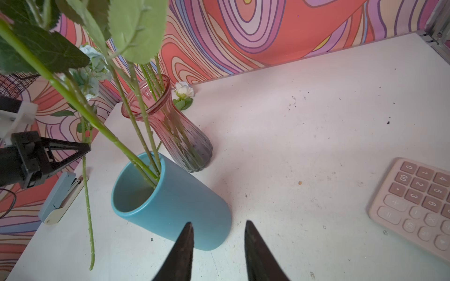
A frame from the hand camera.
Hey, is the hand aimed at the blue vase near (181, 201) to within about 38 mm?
No
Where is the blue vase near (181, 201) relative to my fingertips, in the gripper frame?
Left: 43 mm, down: 56 mm and forward: 74 mm
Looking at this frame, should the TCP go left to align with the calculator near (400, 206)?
No
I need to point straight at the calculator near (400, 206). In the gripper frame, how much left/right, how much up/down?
Right: 274 mm and down: 100 mm
